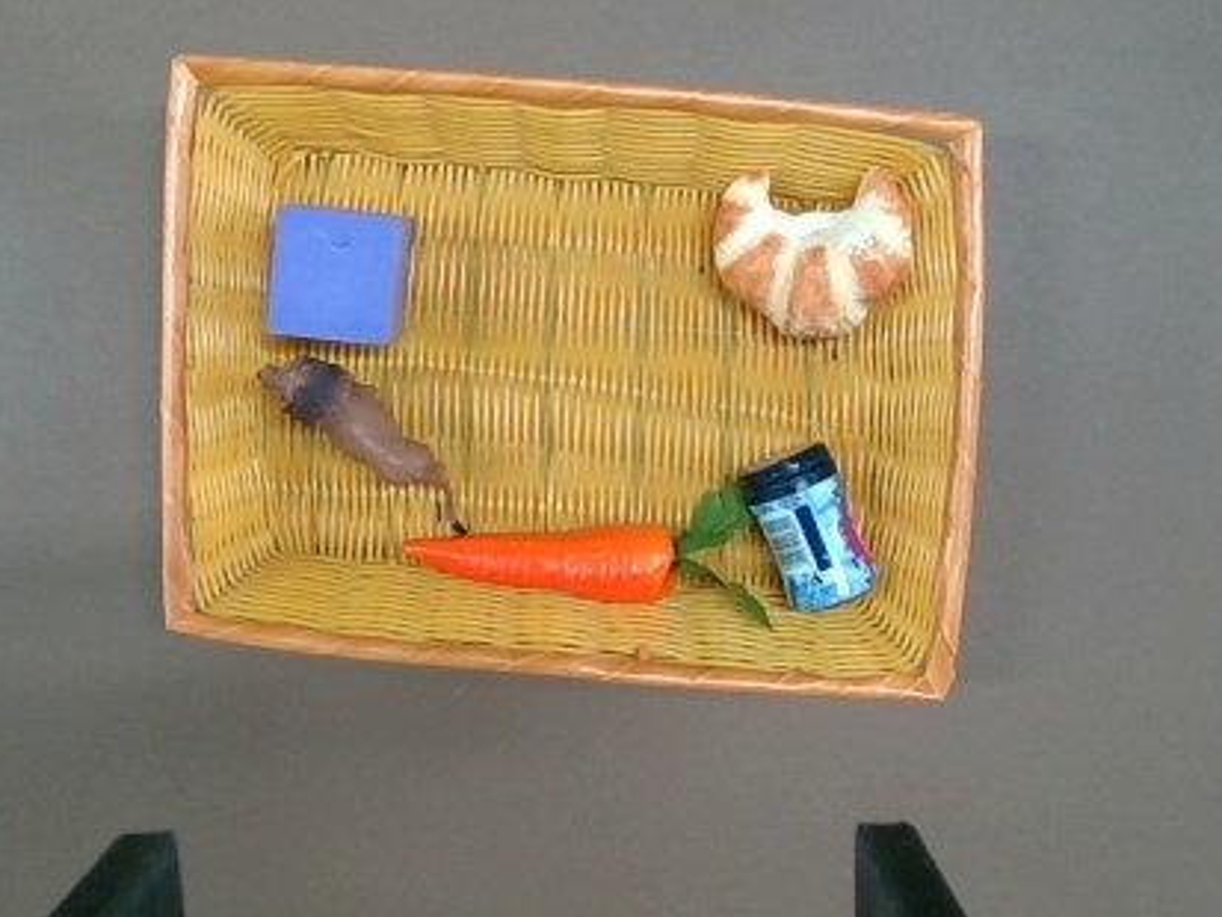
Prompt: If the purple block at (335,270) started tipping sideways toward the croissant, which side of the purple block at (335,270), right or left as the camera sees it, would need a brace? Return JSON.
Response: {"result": "right"}

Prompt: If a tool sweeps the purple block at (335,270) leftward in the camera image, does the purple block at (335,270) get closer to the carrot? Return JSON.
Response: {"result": "no"}

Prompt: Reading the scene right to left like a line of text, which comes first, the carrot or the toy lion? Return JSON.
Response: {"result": "the carrot"}

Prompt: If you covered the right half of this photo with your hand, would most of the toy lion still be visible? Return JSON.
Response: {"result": "yes"}

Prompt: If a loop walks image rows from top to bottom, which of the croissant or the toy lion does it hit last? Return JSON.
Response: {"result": "the toy lion"}

